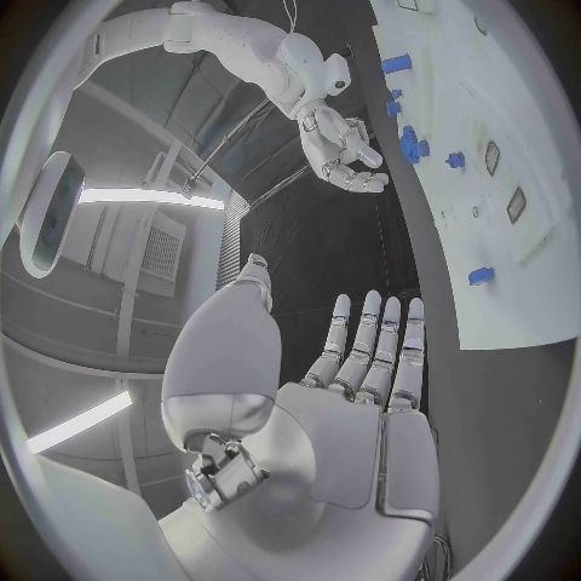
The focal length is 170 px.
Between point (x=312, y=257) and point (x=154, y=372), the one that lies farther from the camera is point (x=154, y=372).
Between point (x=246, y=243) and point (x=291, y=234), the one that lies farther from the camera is point (x=246, y=243).
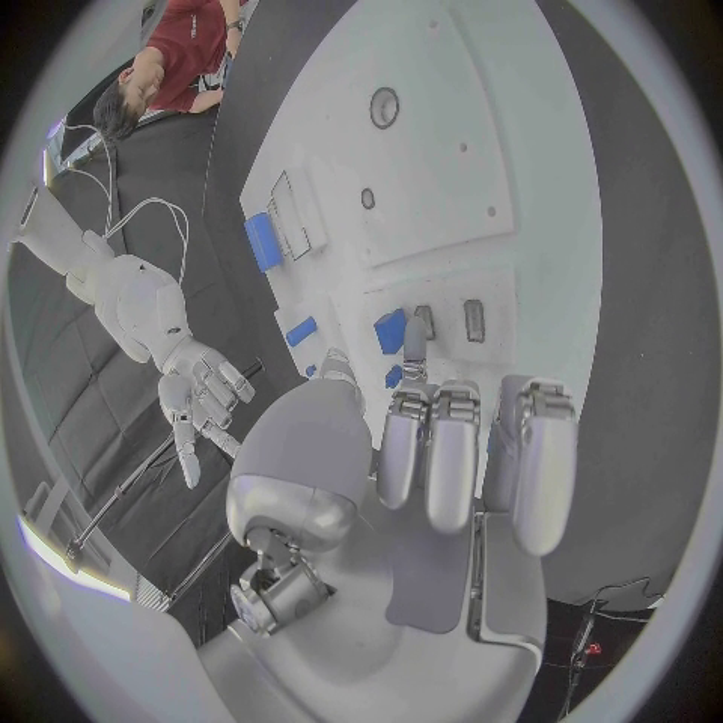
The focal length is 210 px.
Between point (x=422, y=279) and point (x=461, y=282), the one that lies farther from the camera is point (x=422, y=279).
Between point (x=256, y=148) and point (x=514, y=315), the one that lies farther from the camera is point (x=256, y=148).
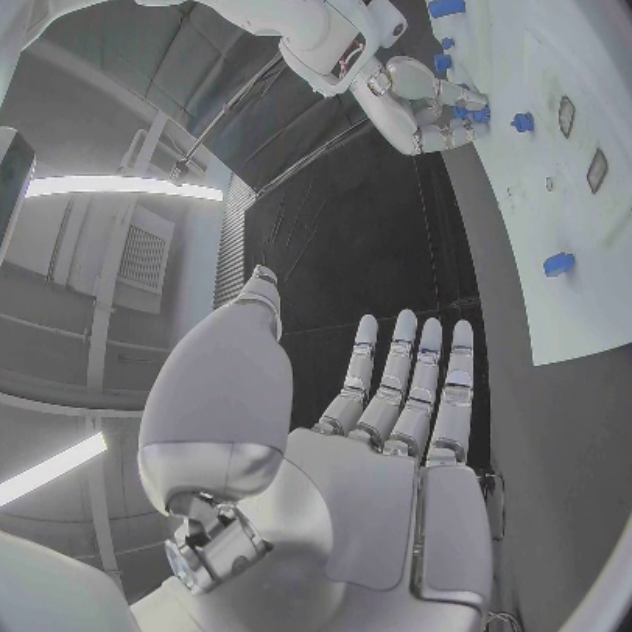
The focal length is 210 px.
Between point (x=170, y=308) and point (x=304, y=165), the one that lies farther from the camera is point (x=170, y=308).
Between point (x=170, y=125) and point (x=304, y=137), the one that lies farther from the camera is point (x=170, y=125).
